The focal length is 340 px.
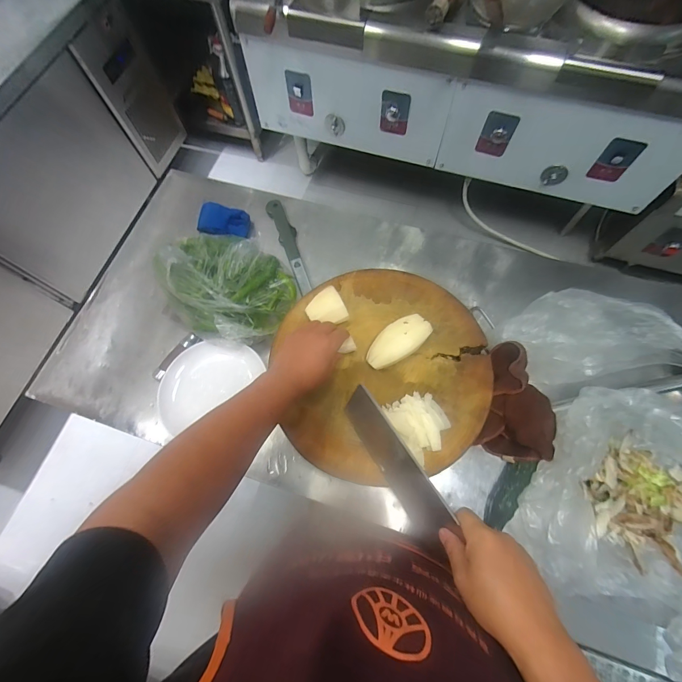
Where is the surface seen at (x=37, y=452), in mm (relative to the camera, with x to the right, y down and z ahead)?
(-1304, 479, 1460)

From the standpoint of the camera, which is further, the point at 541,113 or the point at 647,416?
the point at 541,113

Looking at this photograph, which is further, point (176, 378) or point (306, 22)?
point (306, 22)

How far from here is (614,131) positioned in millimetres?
1071

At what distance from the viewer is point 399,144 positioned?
4.385ft

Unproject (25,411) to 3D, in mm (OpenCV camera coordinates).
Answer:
(-1275, 285, 1372)

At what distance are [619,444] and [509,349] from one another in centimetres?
22.9

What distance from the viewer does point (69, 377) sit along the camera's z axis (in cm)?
66.5

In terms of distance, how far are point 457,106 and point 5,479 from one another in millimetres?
2264

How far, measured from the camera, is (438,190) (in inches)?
68.33

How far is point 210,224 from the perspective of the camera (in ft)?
2.39

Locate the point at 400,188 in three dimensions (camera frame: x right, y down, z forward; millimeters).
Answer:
(317, -809, 1797)

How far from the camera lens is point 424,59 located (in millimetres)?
1125

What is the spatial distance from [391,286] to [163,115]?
1797 mm

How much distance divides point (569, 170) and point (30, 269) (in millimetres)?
2028

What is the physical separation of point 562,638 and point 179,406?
1.897 feet

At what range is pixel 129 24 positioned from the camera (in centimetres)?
139.7

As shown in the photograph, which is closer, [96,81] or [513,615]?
[513,615]

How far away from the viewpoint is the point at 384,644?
0.26 metres

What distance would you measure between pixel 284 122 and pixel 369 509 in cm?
147.6

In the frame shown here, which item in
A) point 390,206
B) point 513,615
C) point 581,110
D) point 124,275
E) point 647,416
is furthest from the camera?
point 390,206

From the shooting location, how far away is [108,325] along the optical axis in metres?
0.69

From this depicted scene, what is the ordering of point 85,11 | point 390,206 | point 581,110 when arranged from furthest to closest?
point 390,206 → point 85,11 → point 581,110
